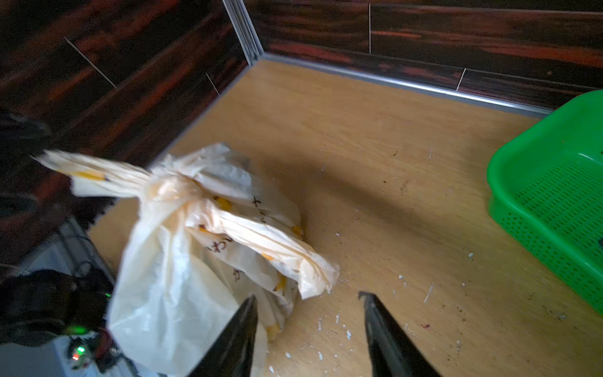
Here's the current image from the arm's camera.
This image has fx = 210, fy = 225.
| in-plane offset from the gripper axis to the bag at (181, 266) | left by 9.5 centimetres, down by 2.7 centimetres |
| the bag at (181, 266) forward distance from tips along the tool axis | 4.9 centimetres |
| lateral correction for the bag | left |
